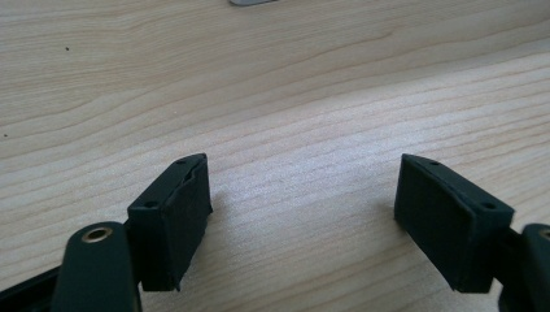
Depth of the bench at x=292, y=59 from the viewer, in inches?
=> Maybe 5.8 in.
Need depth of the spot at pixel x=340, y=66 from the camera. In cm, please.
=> Close to 14.4 cm.
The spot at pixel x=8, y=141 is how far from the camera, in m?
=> Its depth is about 0.123 m.
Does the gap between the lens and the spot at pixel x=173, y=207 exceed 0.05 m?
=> yep
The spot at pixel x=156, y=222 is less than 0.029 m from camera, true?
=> nope
